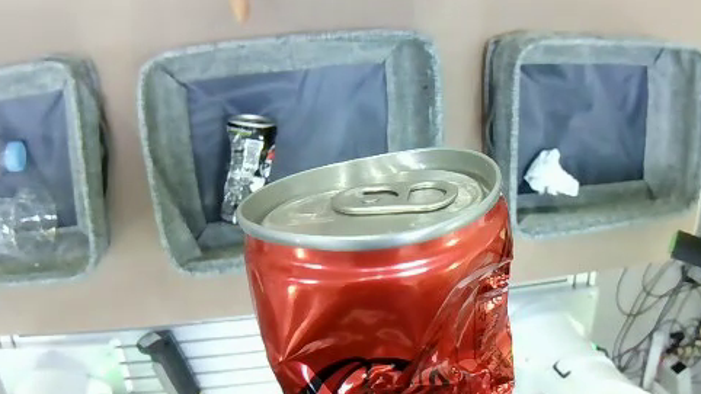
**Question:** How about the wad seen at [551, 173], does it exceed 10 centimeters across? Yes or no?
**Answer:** No.

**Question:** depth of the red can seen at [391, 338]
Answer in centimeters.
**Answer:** Maybe 9.2 centimeters.

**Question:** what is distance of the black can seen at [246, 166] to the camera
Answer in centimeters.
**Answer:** 51.2 centimeters or so.

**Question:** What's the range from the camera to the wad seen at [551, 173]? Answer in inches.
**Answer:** Its depth is about 24.1 inches.

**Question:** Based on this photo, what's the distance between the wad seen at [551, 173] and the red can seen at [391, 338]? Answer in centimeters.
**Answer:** About 56.0 centimeters, straight-line.

